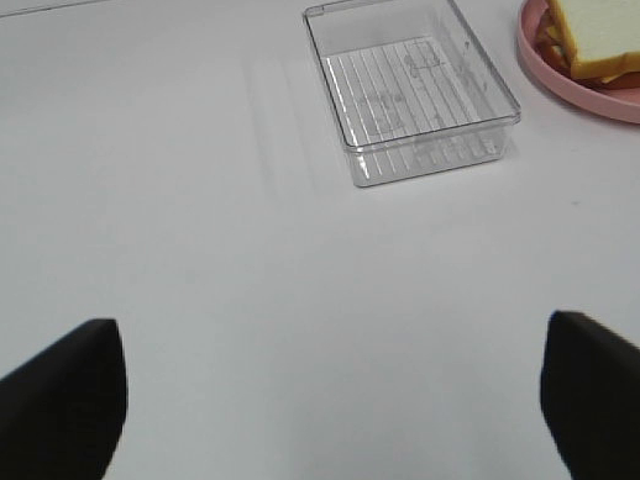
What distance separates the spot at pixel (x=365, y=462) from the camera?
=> 13.8 inches
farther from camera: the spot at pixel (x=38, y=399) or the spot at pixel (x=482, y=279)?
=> the spot at pixel (x=482, y=279)
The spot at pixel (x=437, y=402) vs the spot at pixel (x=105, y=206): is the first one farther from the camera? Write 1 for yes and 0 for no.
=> 0
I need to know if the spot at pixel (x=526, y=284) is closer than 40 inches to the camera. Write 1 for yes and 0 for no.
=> 1
